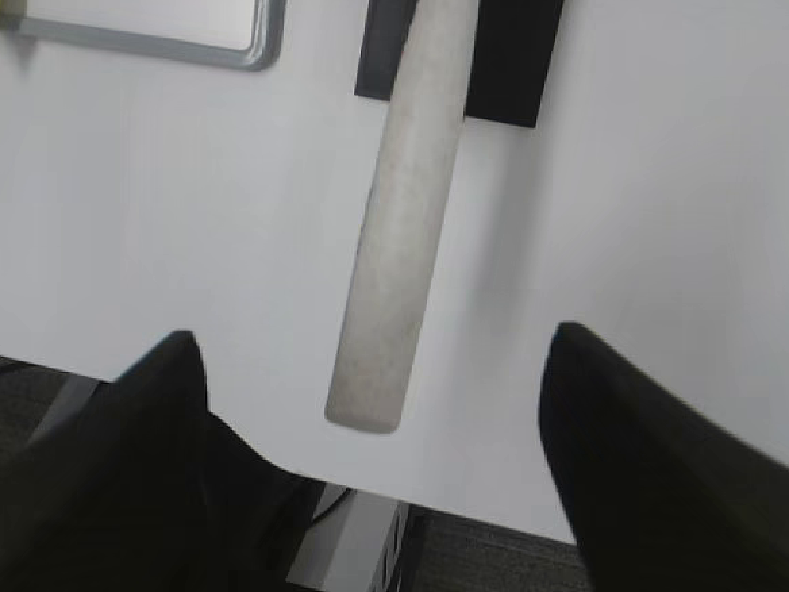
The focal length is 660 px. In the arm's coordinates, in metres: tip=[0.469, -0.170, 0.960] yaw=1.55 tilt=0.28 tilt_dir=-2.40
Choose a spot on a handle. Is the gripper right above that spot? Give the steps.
Handle: pixel (399, 253)
Going straight down, the gripper lands at: (398, 326)
Offset right in the picture ≈ 0.001 m
Offset up in the picture ≈ 0.016 m
Picture right, in the arm's axes = (cos(yaw), sin(yaw)) = (cos(1.55), sin(1.55)) = (0.021, 1.000)
Picture up, in the arm's axes = (-sin(yaw), cos(yaw)) = (-1.000, 0.021)
Move = offset right × picture right + offset up × picture up = 0.001 × (0.021, 1.000) + 0.016 × (-1.000, 0.021) = (-0.016, 0.001) m
Goal = tip + move = (0.469, -0.170) + (-0.016, 0.001) = (0.453, -0.169) m
Distance to move = √((-0.016)² + 0.001²) = 0.016 m
Lined up (within 0.02 m)? 0.016 < 0.02, so yes
